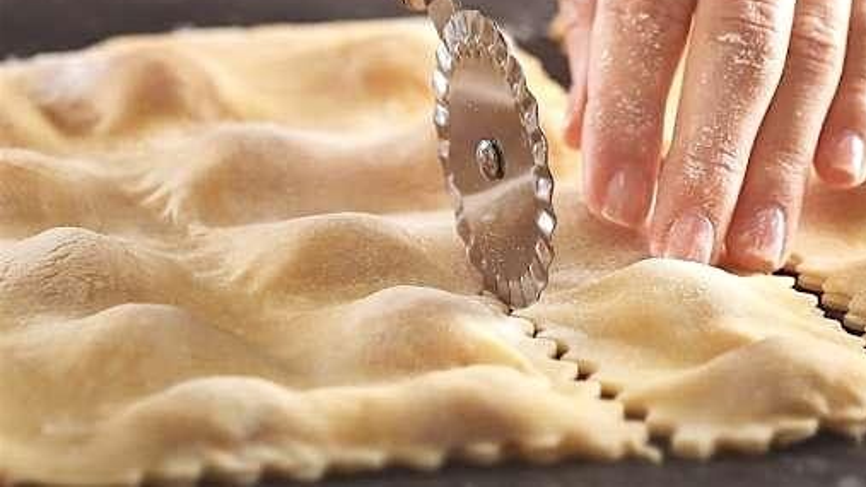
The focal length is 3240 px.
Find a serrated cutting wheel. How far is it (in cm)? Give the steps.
Pixel: (492, 158)
Opposite edges: (465, 11), (523, 305)
Apparent span = √((523 − 465)² + (305 − 11)²) = 300 px
Physical span ≈ 5.8 cm
Depth = focal length × physical span / apparent span = 3240 × 5.8 / 300 = 62.6 cm
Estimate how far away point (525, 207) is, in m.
0.627
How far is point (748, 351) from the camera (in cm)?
59.1
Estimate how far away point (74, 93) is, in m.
0.736
